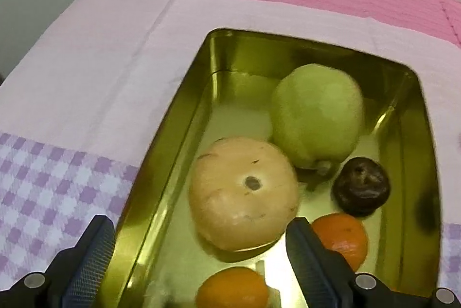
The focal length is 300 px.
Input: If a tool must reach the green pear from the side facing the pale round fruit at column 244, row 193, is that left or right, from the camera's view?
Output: Left
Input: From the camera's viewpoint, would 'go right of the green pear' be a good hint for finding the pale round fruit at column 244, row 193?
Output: No
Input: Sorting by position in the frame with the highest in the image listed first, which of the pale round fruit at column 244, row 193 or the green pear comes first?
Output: The green pear
